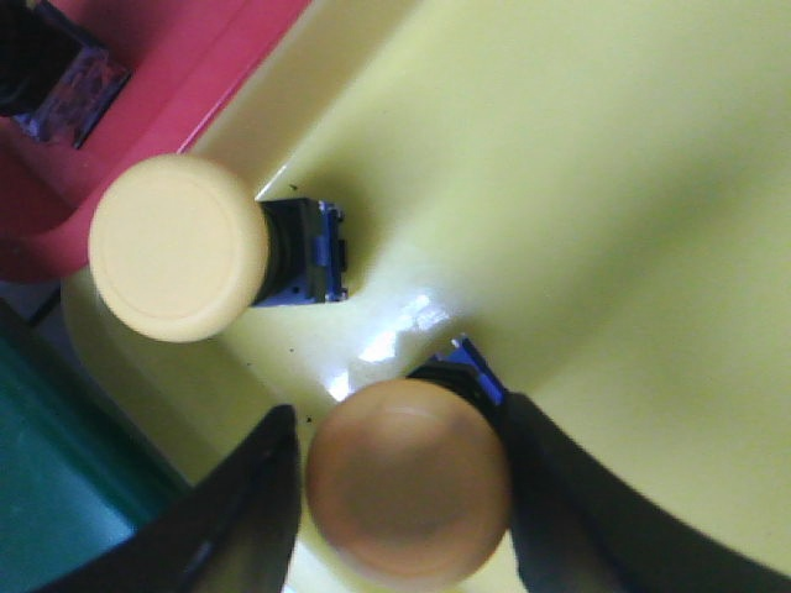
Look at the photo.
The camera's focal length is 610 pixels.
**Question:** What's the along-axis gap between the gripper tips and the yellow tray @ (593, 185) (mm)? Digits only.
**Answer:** 85

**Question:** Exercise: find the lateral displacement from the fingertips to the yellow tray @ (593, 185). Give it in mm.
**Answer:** right by 57

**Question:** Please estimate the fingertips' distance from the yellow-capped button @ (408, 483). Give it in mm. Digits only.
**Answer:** 14

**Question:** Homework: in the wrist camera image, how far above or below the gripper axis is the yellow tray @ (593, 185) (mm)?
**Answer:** up by 33

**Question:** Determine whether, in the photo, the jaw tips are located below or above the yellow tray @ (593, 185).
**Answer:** below

